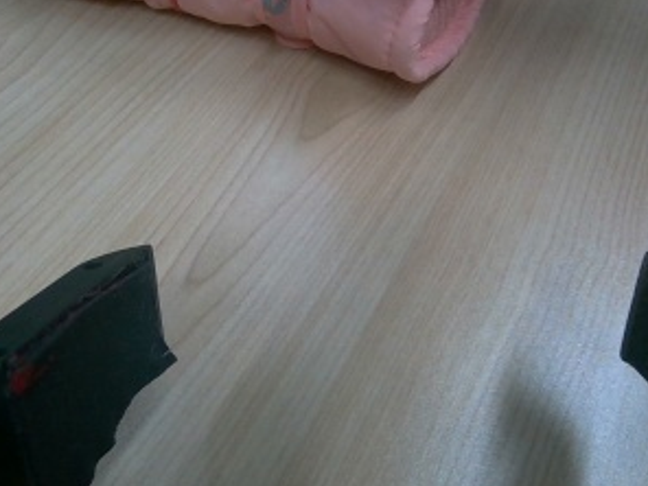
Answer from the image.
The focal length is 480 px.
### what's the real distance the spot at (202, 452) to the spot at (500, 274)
86 millimetres

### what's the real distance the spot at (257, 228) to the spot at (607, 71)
137 millimetres

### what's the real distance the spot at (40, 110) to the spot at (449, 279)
150 millimetres

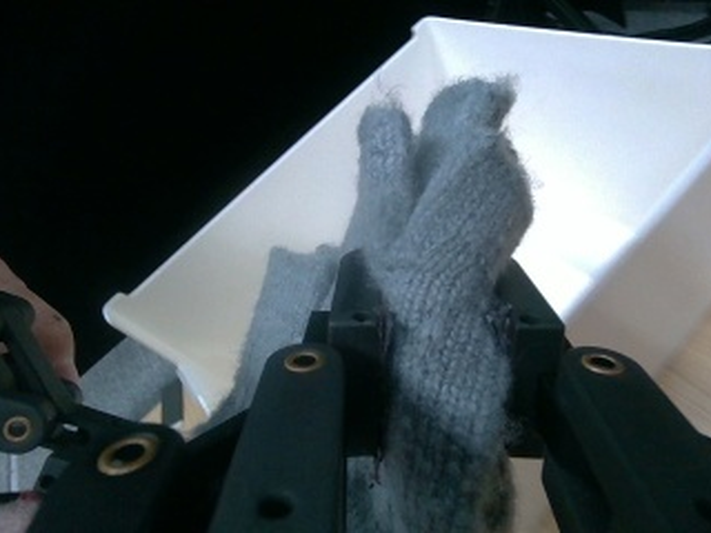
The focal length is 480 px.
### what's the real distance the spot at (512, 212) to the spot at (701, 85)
193 millimetres

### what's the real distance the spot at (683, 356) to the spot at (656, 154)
116 millimetres

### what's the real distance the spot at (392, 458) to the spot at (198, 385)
258 millimetres

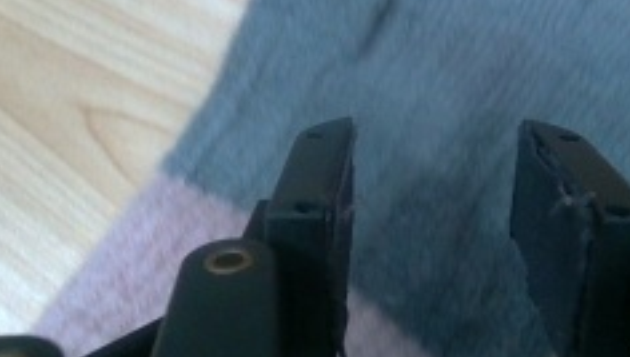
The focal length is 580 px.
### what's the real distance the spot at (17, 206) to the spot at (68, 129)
22 millimetres

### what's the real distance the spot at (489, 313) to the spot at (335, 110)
56 millimetres

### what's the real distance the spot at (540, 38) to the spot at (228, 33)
79 millimetres

